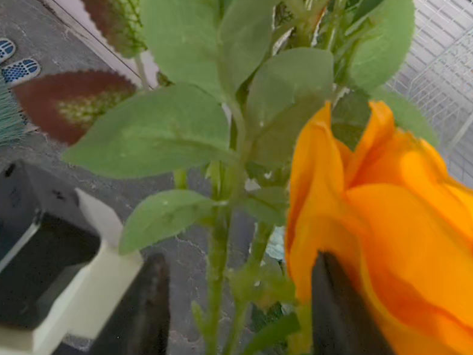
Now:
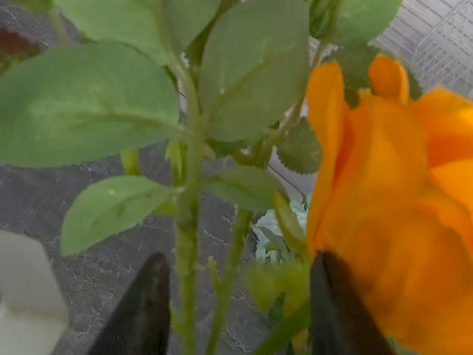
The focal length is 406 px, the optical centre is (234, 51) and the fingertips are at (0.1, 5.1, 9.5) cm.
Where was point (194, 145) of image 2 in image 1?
[237, 166]
